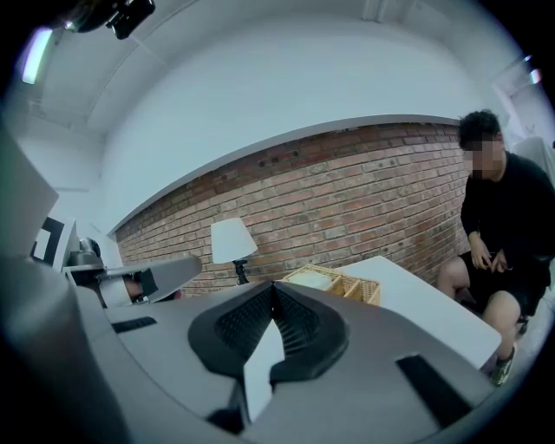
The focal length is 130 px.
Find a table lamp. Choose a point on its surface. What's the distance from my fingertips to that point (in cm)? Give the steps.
Where the fingertips would meet: pixel (267, 280), depth ≈ 10.7 cm
Table lamp: pixel (231, 241), depth ≈ 51.9 cm
Ahead = object depth - fingertip depth = 51.9 - 10.7 = 41.2 cm
Right of the fingertips ≈ -17.3 cm
Down from the fingertips ≈ 4.0 cm
Distance = √(ahead² + right² + down²) = √(41.2² + (-17.3)² + 4.0²) = 44.9 cm
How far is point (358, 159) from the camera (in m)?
0.607
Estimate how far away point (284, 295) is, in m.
0.090
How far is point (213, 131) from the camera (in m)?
0.600
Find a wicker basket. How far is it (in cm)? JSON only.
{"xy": [357, 289], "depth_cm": 30.7}
